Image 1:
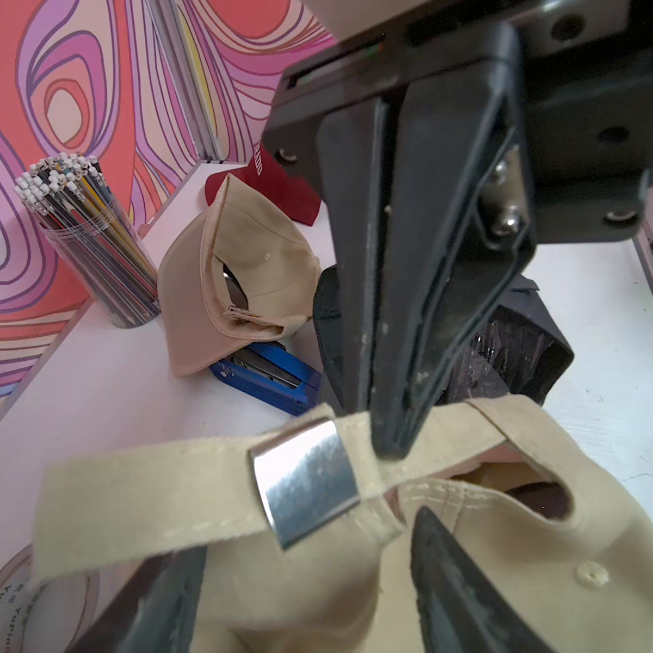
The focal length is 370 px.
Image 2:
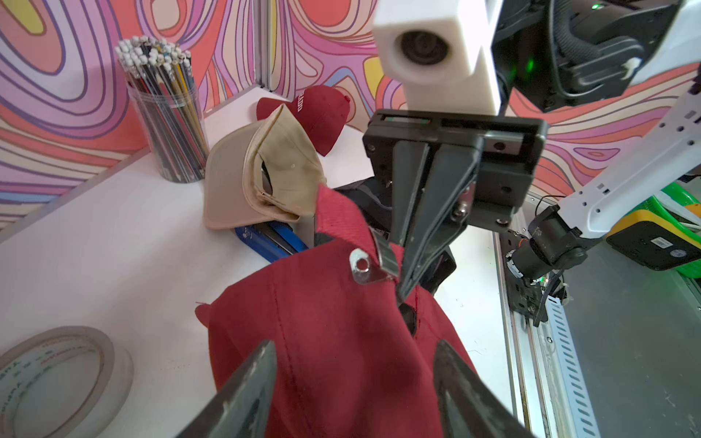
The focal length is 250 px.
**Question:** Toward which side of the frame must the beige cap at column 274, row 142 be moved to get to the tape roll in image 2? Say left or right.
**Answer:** left

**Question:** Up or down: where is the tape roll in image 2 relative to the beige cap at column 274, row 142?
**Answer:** down

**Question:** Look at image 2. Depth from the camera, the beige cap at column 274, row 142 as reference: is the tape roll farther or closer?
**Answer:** closer

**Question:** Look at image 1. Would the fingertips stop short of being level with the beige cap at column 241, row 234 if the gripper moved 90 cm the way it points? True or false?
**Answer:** False.

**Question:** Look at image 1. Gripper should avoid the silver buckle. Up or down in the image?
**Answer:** down

